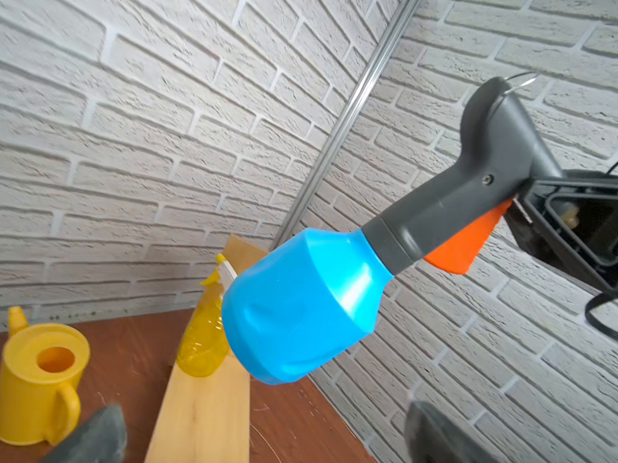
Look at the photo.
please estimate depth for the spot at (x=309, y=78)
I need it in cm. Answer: The distance between the lens and the spot at (x=309, y=78) is 71.2 cm.
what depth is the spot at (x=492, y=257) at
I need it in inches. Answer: Seen from the camera, the spot at (x=492, y=257) lies at a depth of 26.5 in.
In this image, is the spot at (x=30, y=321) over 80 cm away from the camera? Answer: no
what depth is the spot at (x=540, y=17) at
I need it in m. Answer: The range from the camera to the spot at (x=540, y=17) is 0.663 m.
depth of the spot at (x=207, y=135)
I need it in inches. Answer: The spot at (x=207, y=135) lies at roughly 23.4 in from the camera.
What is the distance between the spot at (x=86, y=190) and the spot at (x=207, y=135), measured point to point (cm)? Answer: The spot at (x=86, y=190) and the spot at (x=207, y=135) are 24.1 cm apart.
